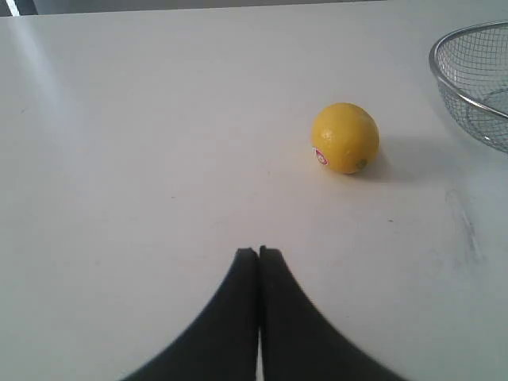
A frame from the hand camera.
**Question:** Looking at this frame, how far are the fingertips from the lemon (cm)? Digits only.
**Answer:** 21.0

